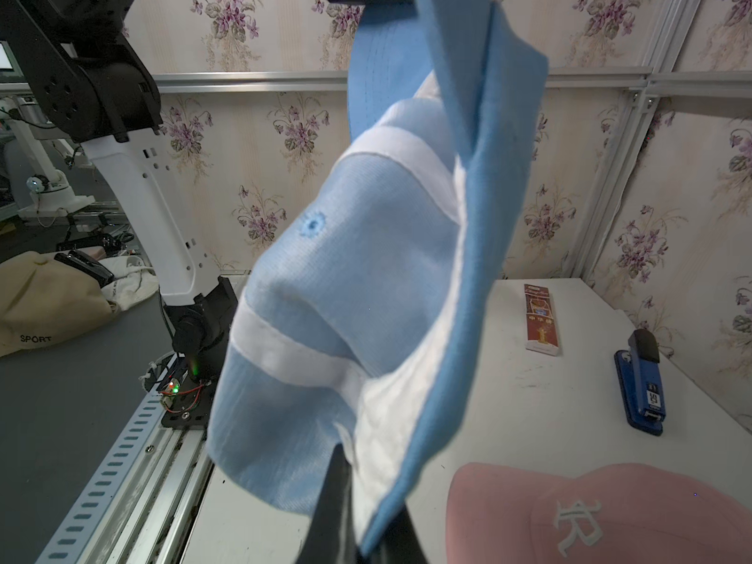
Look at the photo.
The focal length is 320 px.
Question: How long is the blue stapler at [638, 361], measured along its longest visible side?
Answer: around 14.4 centimeters

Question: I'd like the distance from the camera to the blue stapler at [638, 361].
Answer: around 47.0 centimeters

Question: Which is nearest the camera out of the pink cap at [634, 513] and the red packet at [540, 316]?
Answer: the pink cap

